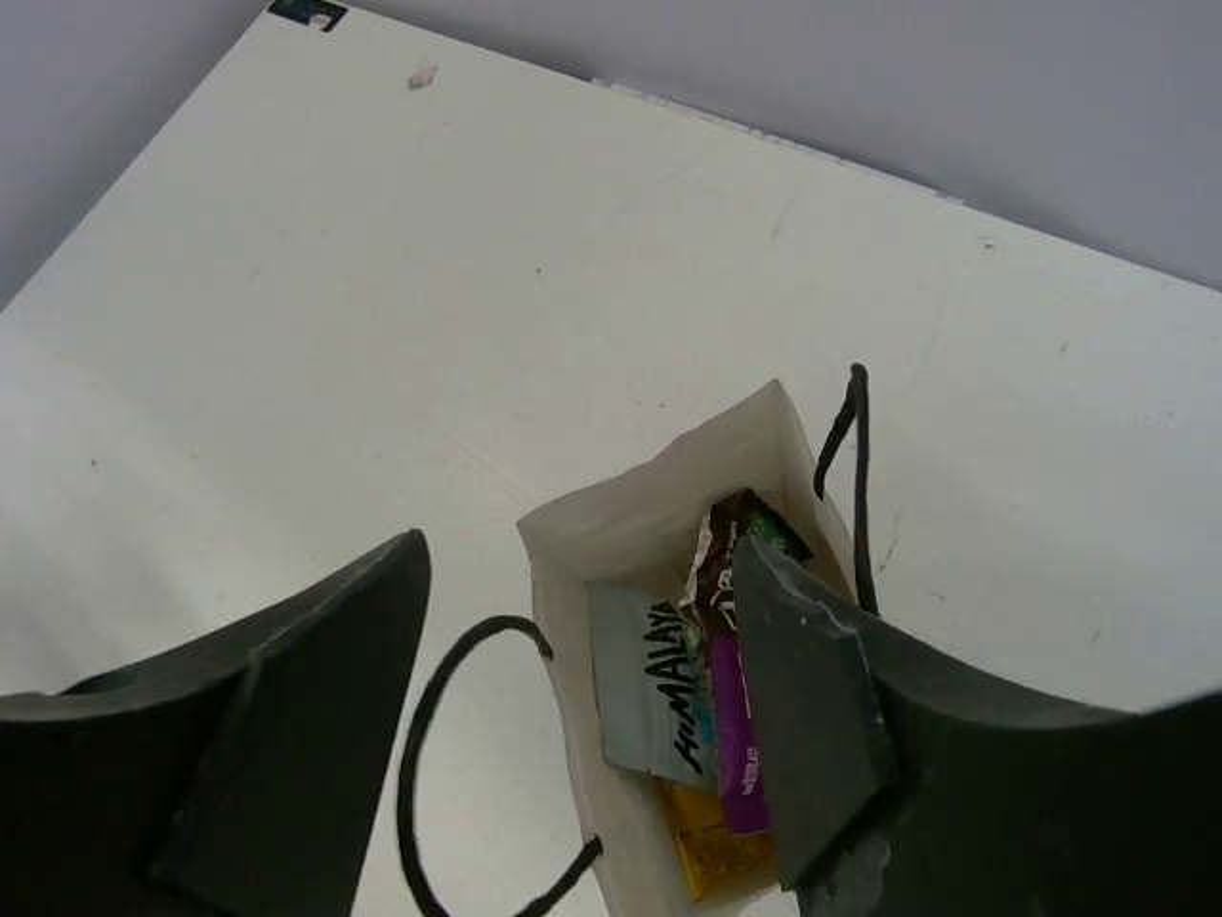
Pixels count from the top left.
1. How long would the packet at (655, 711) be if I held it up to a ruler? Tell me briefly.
Tip to tip, the packet at (655, 711) measures about 71 millimeters.
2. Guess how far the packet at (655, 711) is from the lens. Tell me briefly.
In this image, the depth of the packet at (655, 711) is roughly 265 millimeters.
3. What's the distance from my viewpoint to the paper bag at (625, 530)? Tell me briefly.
The distance from the camera to the paper bag at (625, 530) is 271 millimeters.
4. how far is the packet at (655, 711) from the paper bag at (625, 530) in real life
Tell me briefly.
Between the paper bag at (625, 530) and the packet at (655, 711), the distance is 65 millimeters.
